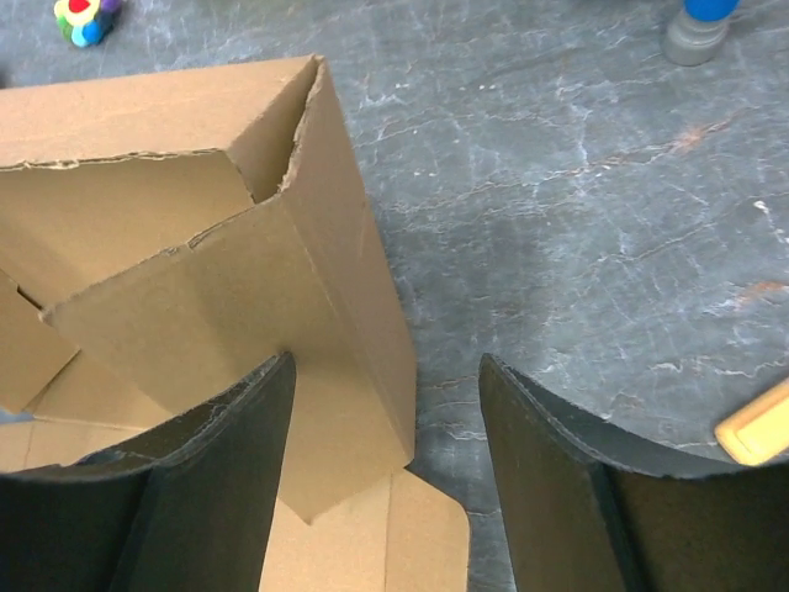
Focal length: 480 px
How far apart sideways are the gripper tips and the paper box at pixel (239,249), and in what direction?
A) 0.036 m right
B) 0.036 m left
Answer:
B
On which side, left or right, of the fingers is the yellow highlighter at pixel (755,434)?
A) left
B) right
Answer:
B
What is the projected distance from the fingertips to the yellow highlighter at pixel (755,434) along the approach direction?
Answer:
0.015 m.
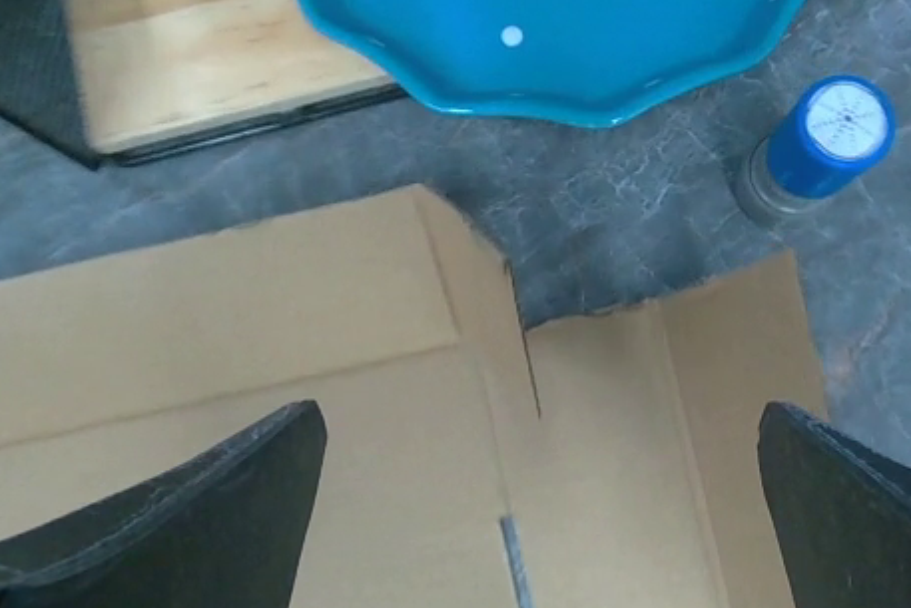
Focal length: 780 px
How far apart sideways are the gripper tips and the cardboard at pixel (66,381), and in what direction?
A) 0.164 m left
B) 0.164 m right
Answer:
A
What is the projected distance from the fingertips to the cardboard at pixel (66,381) along the approach direction?
A) 0.353 m
B) 0.075 m
C) 0.211 m
D) 0.126 m
Answer:
B
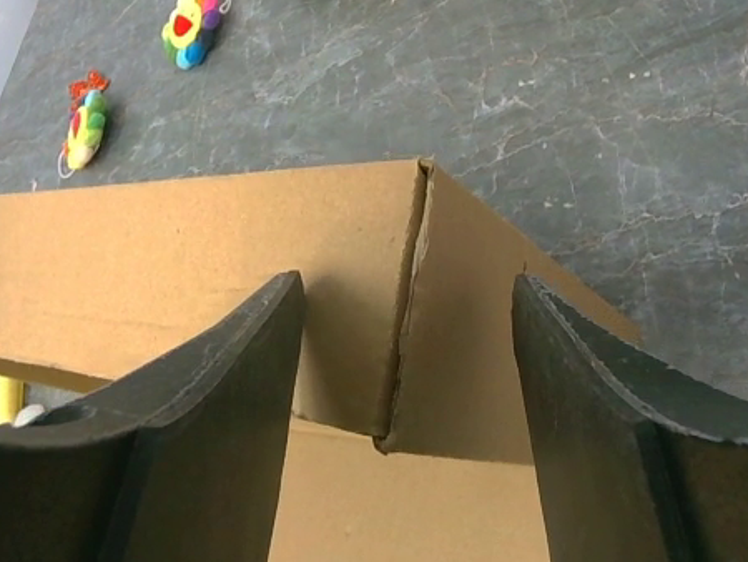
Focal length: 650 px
How far apart sideways are the gripper tips and the cardboard at pixel (63,288), and in what direction?
A) 0.108 m left
B) 0.108 m right
Answer:
A
What is the projected distance from the fingertips to the cardboard at pixel (63,288) along the approach direction?
A) 0.096 m
B) 0.177 m
C) 0.028 m
D) 0.052 m
Answer:
C
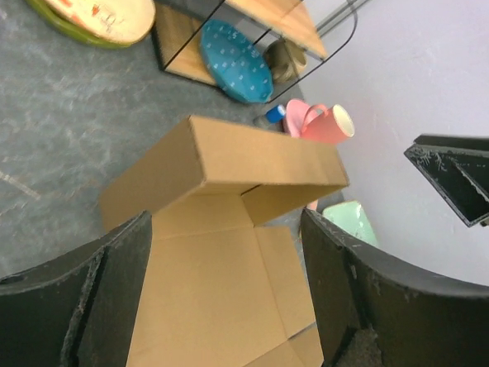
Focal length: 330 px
What is the projected distance from the fingertips to the box at pixel (225,307) along the approach direction?
A) 0.033 m
B) 0.063 m
Answer:
B
